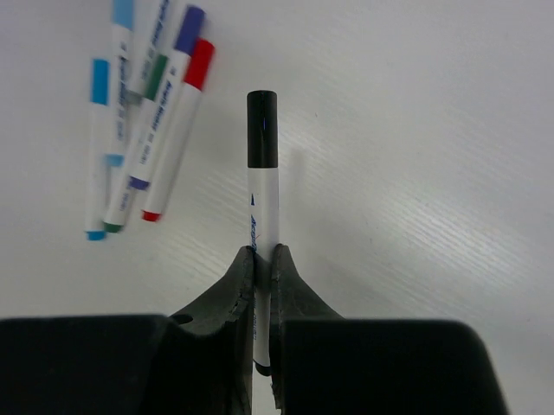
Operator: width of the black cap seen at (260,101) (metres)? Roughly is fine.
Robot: Roughly 0.01 metres.
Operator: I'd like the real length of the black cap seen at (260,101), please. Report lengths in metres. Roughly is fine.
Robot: That's around 0.03 metres.
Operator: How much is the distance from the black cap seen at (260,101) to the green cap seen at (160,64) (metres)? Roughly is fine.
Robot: Roughly 0.12 metres.
